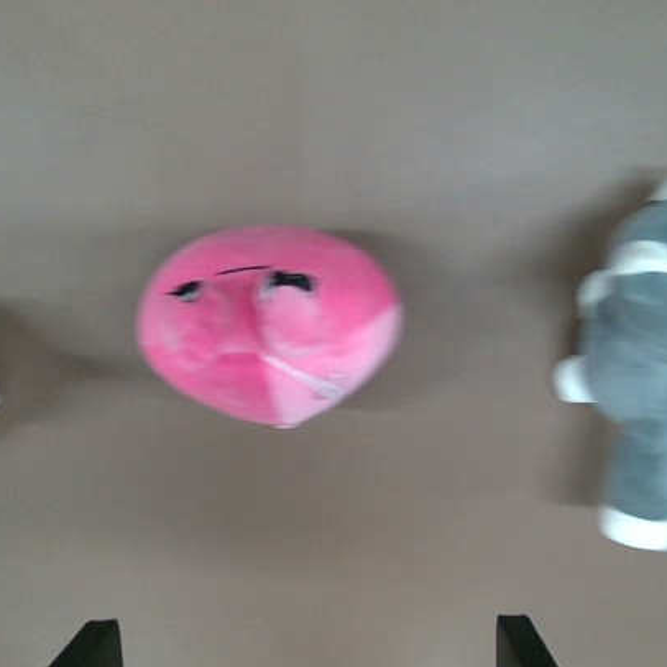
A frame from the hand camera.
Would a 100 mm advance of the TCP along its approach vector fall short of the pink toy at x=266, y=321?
Yep.
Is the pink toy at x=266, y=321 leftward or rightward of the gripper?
Left.
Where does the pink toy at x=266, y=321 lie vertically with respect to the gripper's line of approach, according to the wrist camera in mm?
Up by 79 mm.
